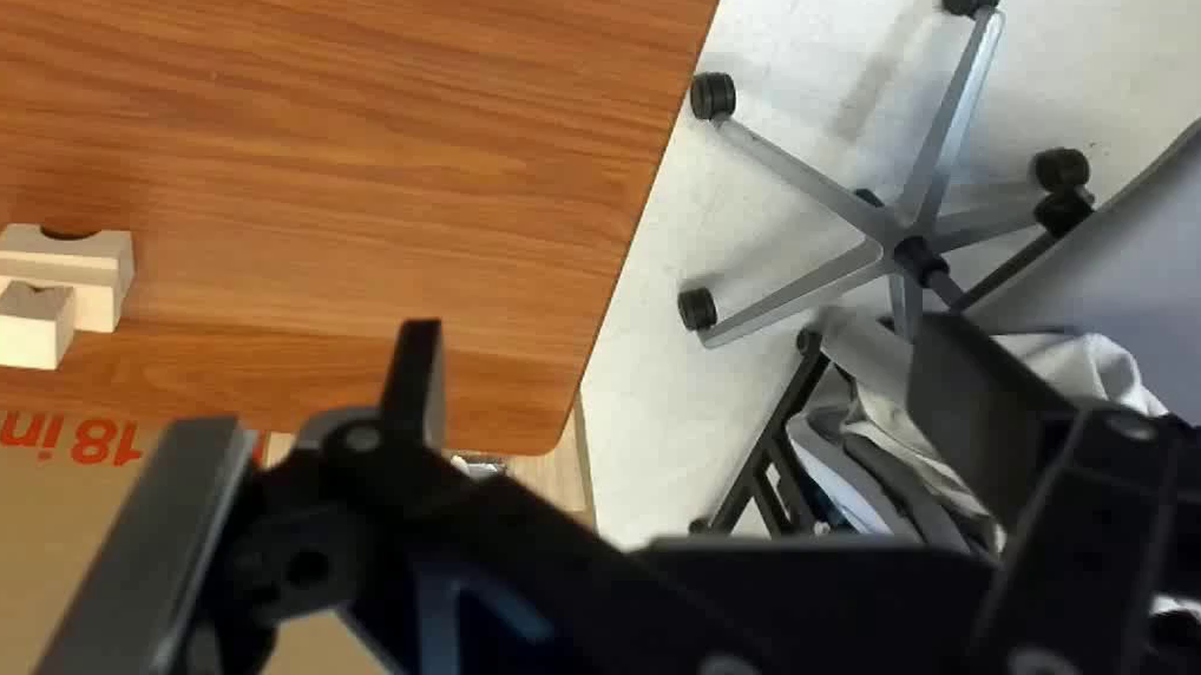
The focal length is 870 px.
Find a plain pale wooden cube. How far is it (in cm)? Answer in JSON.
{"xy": [30, 322], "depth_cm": 40.2}
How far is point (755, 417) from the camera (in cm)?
167.7
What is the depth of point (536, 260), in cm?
50.4
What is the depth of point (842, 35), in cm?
131.7
